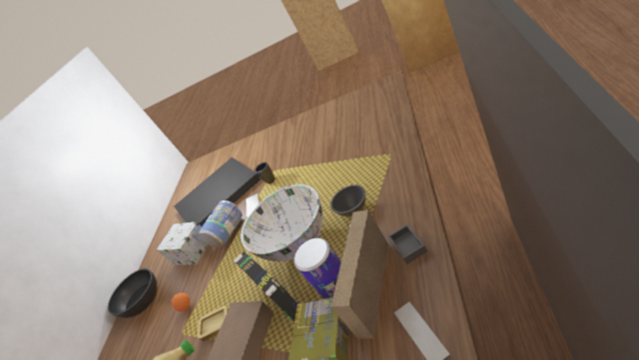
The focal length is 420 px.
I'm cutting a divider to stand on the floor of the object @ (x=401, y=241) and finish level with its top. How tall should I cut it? 16 millimeters
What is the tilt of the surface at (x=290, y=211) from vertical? 35°
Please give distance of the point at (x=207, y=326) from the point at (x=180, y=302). 105 millimeters
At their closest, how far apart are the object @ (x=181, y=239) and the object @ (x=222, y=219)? 14 millimeters
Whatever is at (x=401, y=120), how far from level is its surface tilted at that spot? 0°
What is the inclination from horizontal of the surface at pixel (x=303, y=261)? 1°
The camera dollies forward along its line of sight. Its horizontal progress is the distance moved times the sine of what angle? 56°
